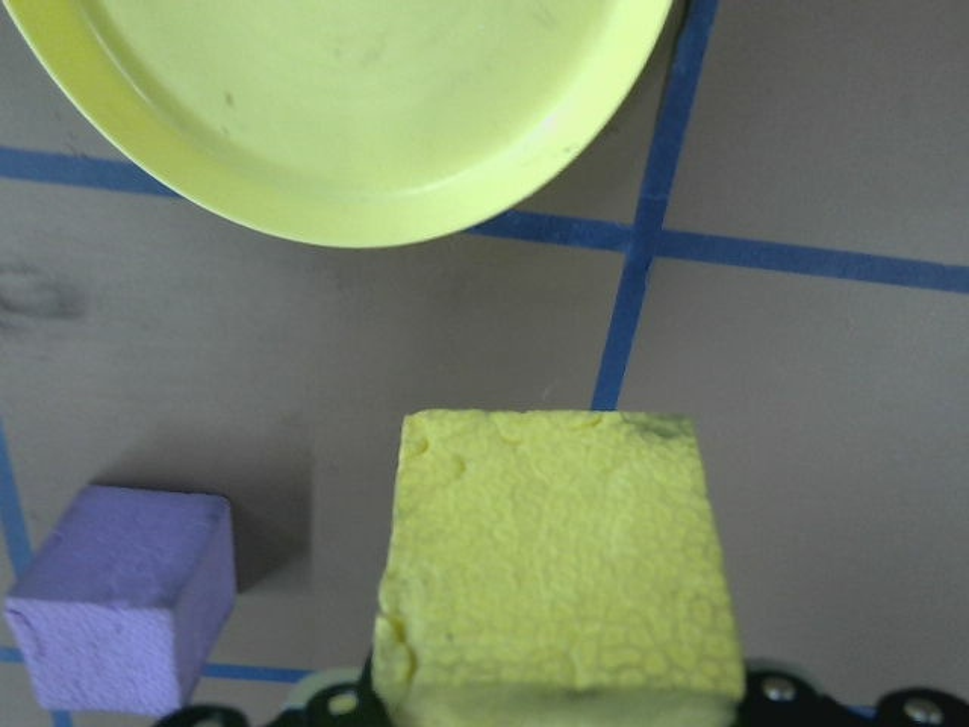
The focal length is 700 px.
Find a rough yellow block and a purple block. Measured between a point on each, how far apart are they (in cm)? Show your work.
Rough yellow block: at (553, 589), depth ~ 11.2 cm
Purple block: at (118, 606), depth ~ 23.5 cm
Difference across the image ~ 14.3 cm
Depth difference = 23.5 - 11.2 = 12.3 cm
Straight-line distance = sqrt(difference across the image**2 + depth difference**2) = sqrt(14.3**2 + 12.3**2) = 18.9 cm
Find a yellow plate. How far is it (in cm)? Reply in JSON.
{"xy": [324, 121], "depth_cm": 21.5}
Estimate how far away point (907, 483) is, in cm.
29.5
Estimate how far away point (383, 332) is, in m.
0.256
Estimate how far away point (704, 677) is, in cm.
10.3
